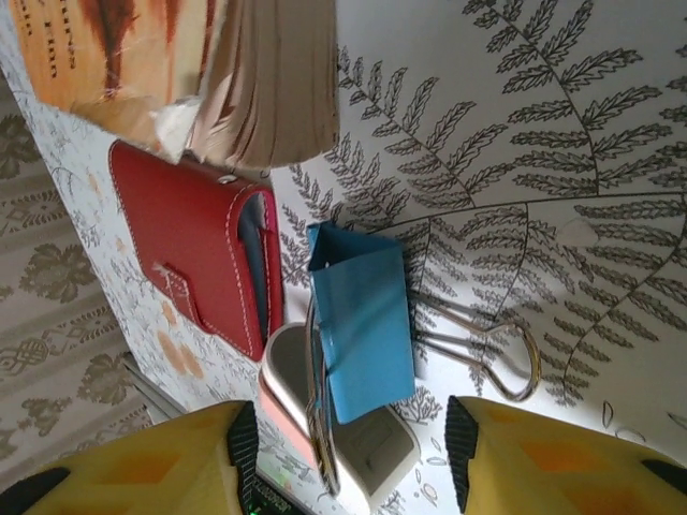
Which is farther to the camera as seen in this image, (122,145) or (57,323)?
(57,323)

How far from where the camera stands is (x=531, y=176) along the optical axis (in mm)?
81

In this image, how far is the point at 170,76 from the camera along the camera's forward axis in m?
0.10

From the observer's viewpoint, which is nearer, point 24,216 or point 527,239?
point 527,239

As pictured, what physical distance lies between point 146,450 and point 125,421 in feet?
1.77

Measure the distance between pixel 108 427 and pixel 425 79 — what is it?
1.883ft

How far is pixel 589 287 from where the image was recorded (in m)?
0.08

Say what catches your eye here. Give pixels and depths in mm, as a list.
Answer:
- red wallet [199, 241]: 159 mm
- orange book [215, 75]: 86 mm
- blue binder clip [365, 321]: 109 mm
- white-and-pink case [290, 387]: 138 mm

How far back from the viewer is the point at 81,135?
0.27 metres

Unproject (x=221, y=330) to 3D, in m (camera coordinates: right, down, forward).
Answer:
(-0.054, 0.032, 0.182)

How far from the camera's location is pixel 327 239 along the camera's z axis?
122mm

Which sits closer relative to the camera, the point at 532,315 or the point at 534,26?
the point at 534,26

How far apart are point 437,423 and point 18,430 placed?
0.51m

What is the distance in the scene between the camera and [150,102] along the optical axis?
10.8 cm

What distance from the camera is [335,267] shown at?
10.1 cm

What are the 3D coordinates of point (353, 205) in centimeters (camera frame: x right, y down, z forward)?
(0.2, -1.5, 11.9)

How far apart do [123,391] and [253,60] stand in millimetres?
541

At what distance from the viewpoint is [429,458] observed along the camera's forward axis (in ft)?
0.47
